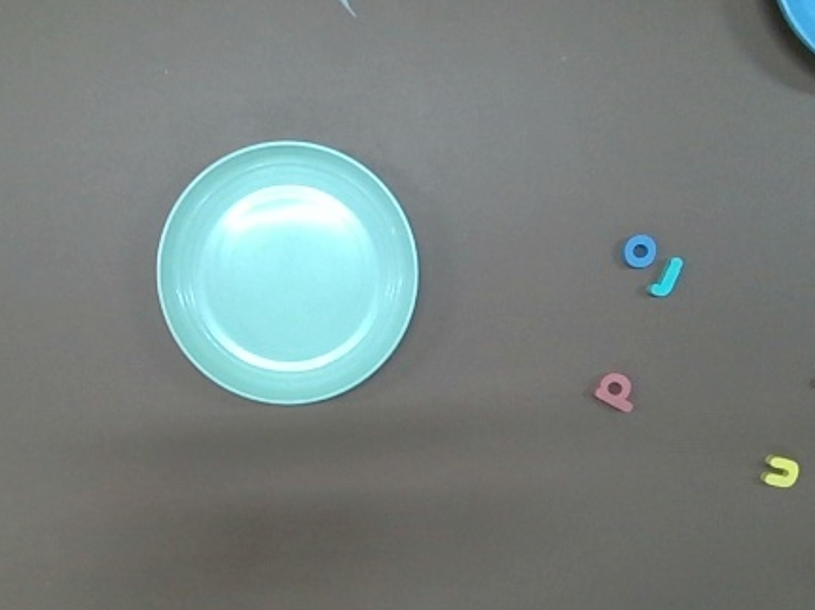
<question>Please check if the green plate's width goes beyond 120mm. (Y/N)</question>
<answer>Y.</answer>
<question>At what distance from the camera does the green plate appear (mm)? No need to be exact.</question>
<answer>Around 573mm.</answer>
